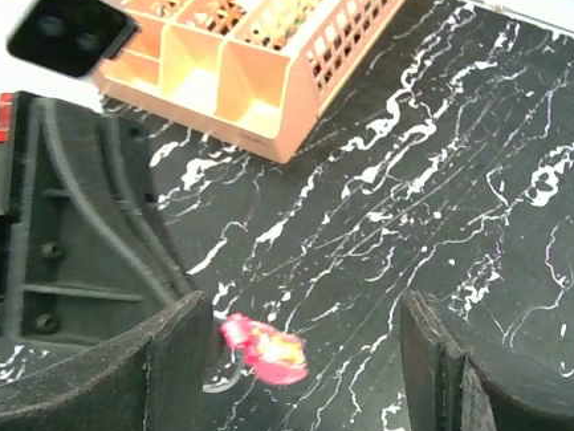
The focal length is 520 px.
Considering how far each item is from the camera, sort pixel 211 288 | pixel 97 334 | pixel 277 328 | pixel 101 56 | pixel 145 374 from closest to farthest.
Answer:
pixel 145 374, pixel 97 334, pixel 101 56, pixel 277 328, pixel 211 288

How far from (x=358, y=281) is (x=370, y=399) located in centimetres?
10.1

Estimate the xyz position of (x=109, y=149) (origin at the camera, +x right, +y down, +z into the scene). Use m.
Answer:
(-0.077, -0.029, 0.236)

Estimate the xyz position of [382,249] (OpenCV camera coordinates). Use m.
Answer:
(0.085, 0.031, 0.459)

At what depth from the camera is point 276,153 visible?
20.76 inches

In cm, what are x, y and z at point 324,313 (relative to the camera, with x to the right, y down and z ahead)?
(3.2, 8.4, 44.2)

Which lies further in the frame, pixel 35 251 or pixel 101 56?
pixel 101 56

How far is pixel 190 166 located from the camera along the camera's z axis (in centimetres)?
57.4

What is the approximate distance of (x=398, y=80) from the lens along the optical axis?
21.99 inches

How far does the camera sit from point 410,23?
0.600m

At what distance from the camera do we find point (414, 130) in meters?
0.518

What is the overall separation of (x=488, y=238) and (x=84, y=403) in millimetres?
417

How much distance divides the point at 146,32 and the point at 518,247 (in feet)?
1.497

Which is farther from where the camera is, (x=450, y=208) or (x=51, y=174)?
(x=450, y=208)

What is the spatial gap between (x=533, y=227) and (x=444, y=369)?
384mm

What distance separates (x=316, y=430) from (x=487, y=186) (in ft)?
0.851

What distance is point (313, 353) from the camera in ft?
1.399

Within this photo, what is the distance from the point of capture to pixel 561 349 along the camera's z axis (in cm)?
37.3

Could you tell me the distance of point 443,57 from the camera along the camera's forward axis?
559 mm

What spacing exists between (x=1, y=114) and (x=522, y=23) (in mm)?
528

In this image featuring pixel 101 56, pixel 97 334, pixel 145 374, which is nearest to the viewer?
pixel 145 374

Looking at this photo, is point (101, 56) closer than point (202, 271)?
Yes

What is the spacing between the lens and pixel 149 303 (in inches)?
8.01
